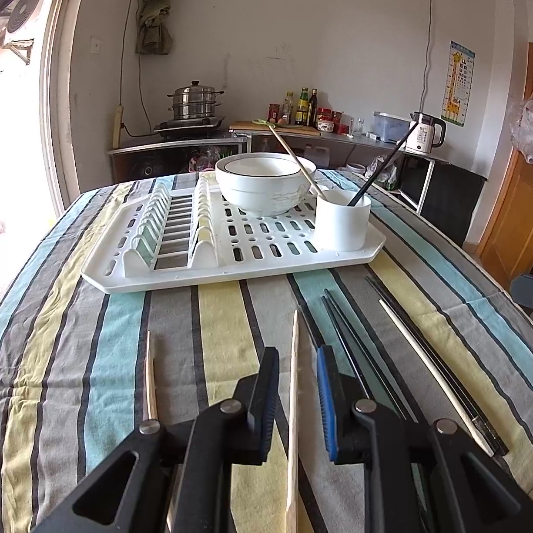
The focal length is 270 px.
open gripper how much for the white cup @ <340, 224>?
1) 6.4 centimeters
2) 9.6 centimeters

1)

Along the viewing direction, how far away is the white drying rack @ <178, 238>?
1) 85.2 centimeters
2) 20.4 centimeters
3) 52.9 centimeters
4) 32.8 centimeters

4)

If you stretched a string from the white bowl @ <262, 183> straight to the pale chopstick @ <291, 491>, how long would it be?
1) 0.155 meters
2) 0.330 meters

2)

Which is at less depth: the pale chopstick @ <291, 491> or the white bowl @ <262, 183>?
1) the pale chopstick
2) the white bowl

1)

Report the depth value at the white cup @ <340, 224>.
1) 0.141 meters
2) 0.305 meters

2)

